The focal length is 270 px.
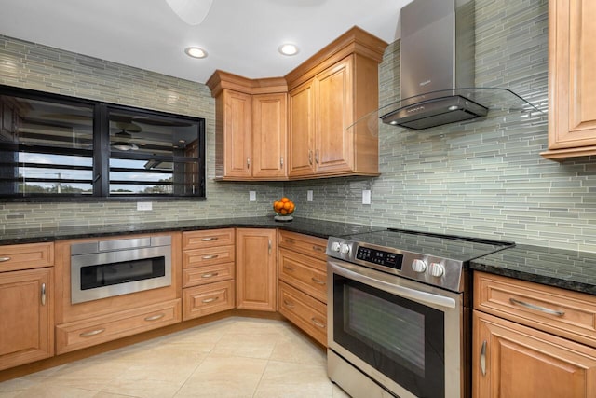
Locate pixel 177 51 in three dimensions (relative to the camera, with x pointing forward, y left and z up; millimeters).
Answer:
(2359, 1041, 1270)

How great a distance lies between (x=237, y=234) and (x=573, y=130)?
236 cm

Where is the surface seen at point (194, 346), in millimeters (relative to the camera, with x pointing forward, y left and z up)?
(2203, 837, -1186)

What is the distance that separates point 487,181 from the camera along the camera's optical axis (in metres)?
1.65

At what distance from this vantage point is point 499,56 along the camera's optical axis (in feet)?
5.26

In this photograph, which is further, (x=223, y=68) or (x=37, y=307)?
(x=223, y=68)

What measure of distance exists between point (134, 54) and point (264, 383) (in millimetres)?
2819

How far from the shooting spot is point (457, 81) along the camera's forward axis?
157 centimetres

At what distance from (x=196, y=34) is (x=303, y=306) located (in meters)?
2.29

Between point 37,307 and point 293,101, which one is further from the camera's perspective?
point 293,101

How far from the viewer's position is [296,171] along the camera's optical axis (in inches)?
109

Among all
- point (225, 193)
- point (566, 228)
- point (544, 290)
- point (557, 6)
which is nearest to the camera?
point (544, 290)

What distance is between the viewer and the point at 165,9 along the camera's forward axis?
6.00ft

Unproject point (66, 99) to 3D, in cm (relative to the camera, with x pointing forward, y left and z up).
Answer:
(235, 199, 86)

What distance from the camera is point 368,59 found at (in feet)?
7.29

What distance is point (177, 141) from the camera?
2922mm

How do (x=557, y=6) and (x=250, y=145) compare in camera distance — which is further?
(x=250, y=145)

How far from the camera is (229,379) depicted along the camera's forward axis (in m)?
1.80

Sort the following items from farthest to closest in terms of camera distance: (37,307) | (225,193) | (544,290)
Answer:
(225,193), (37,307), (544,290)

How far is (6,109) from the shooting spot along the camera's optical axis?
84.6 inches

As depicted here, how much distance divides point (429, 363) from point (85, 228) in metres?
2.59

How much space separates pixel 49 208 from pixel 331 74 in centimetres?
260

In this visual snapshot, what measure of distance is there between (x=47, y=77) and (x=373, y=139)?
2771mm
